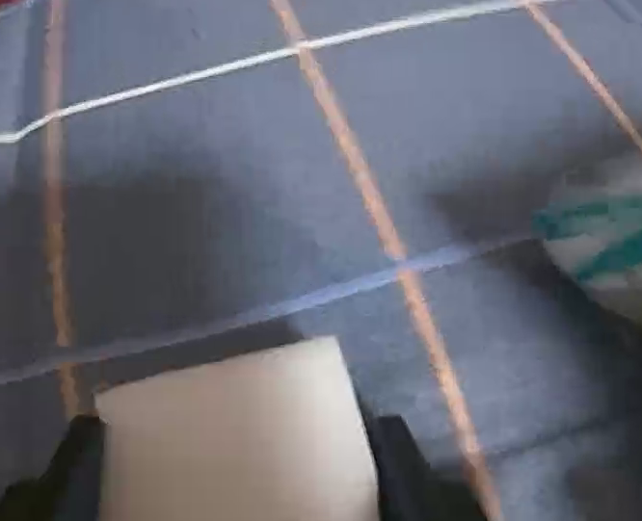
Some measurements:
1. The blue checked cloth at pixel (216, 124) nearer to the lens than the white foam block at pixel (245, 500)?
No.
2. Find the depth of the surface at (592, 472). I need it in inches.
The camera is 4.8 in from the surface at (592, 472).
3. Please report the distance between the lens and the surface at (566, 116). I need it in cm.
I'd estimate 17.3 cm.
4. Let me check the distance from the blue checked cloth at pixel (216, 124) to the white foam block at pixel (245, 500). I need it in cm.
Best guess: 12.1 cm.
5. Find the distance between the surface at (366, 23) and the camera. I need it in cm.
It's roughly 20.0 cm from the lens.
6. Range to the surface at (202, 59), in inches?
It's 7.8 in away.
